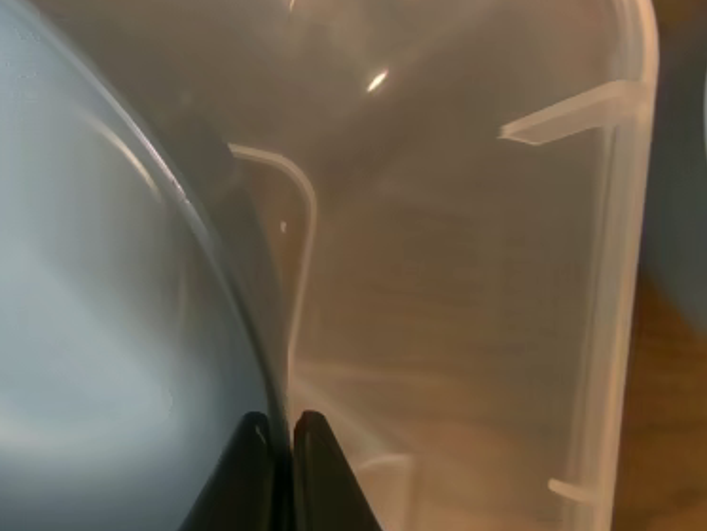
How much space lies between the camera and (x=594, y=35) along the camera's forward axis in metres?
0.256

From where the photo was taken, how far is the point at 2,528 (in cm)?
13.1

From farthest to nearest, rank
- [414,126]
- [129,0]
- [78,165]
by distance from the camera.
[414,126], [129,0], [78,165]

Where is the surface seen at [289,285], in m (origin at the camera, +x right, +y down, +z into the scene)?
(-0.024, 0.007, 0.220)

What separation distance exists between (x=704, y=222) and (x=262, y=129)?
0.144m

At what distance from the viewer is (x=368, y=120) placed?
23.1cm

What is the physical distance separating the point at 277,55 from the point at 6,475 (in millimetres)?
161

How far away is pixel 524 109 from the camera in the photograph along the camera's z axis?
24.8 cm

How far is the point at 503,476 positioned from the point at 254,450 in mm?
178

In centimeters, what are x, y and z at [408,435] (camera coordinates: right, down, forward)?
(1.9, 6.1, 22.9)

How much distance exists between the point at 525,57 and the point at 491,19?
0.066 feet

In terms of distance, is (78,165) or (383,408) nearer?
(78,165)

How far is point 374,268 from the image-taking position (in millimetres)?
229

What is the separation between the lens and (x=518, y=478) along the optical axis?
239 millimetres

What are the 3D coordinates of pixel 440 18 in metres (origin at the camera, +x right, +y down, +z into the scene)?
(0.033, -0.096, 0.239)

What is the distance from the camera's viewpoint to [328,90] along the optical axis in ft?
0.741

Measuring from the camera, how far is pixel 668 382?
0.859 ft

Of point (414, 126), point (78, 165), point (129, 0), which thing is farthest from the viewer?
point (414, 126)

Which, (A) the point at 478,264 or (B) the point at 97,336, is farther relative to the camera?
(A) the point at 478,264

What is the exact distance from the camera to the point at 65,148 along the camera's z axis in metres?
0.125

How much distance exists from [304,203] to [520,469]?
127 mm

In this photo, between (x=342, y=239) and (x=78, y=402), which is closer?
(x=78, y=402)
